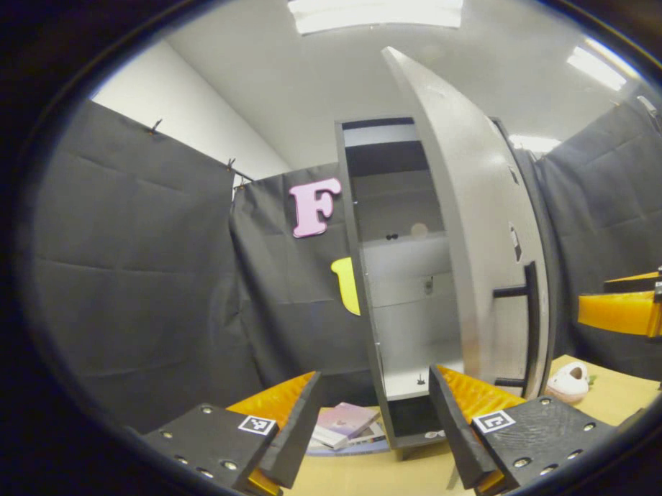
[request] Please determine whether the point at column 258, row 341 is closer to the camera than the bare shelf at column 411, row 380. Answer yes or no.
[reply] No.
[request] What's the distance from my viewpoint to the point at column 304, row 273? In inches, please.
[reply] Approx. 45.1 in.
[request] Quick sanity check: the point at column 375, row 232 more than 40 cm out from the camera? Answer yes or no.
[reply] Yes.
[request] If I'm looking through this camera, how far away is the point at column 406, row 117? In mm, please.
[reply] Approx. 456 mm.
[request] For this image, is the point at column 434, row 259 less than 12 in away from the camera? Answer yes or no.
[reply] No.
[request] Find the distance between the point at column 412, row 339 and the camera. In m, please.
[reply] Approx. 0.649 m.
